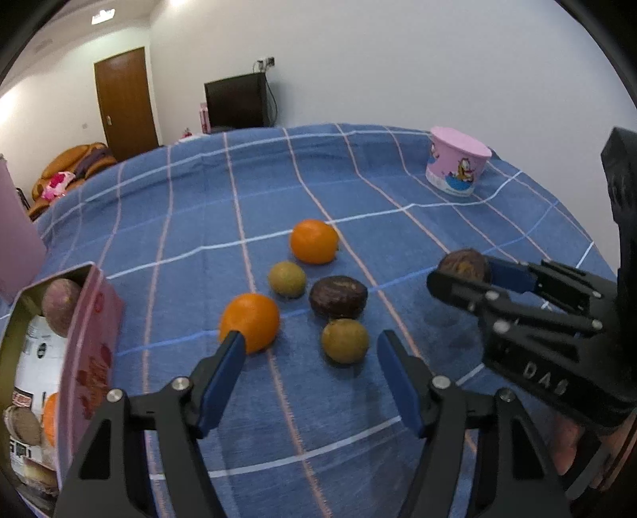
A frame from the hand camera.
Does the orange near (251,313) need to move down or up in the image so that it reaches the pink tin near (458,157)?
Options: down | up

up

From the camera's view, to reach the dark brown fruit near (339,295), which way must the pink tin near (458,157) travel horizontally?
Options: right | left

left

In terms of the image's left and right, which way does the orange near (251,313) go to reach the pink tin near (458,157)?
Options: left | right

right

